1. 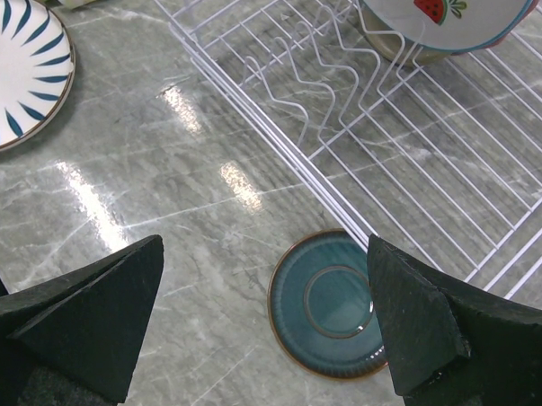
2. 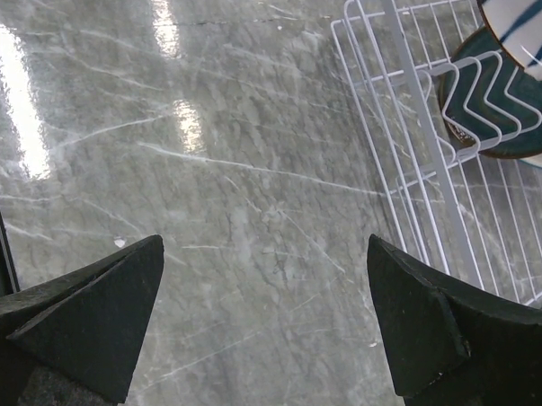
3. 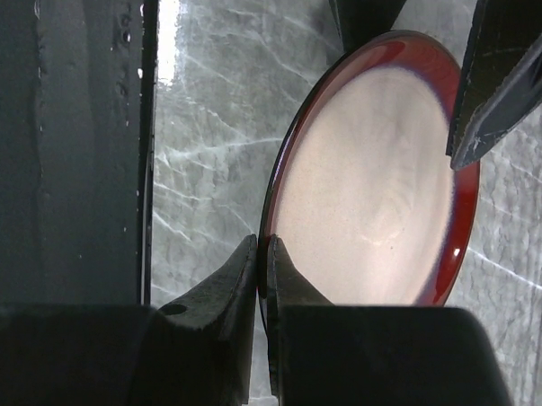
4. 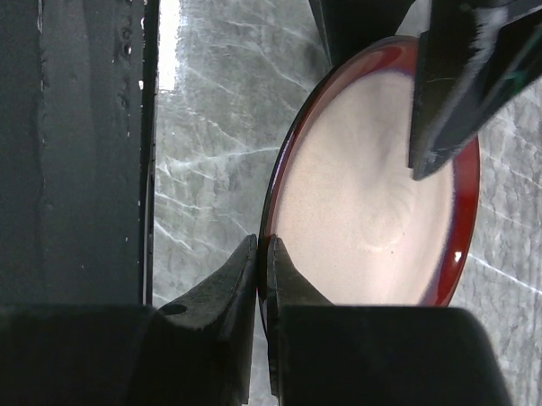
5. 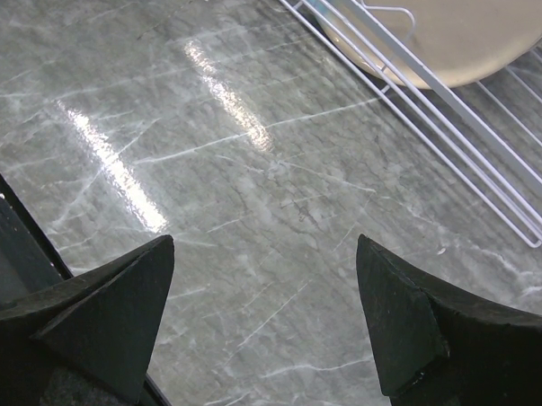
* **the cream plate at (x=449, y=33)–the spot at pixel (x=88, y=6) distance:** 325 millimetres
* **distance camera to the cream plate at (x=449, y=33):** 243 millimetres
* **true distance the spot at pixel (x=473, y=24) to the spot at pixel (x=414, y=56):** 40 millimetres
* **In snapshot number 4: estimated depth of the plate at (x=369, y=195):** 206 millimetres
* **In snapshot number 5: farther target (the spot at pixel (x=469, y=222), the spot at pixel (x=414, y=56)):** the spot at pixel (x=469, y=222)
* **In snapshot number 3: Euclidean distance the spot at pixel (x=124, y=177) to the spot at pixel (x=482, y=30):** 216 millimetres
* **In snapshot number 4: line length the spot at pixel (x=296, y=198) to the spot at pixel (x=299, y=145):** 26 millimetres
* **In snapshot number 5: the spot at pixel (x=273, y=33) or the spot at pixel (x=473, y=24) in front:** the spot at pixel (x=473, y=24)
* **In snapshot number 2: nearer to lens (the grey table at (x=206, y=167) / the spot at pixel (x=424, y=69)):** the grey table at (x=206, y=167)
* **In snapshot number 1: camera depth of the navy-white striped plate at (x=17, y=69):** 395 millimetres
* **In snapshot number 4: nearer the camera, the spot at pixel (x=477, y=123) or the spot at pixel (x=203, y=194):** the spot at pixel (x=477, y=123)
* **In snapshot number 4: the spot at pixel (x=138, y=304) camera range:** 256 millimetres
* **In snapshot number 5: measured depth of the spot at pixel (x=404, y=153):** 332 millimetres
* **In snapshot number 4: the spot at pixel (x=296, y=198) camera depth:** 166 millimetres
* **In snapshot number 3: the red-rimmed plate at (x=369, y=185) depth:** 204 millimetres
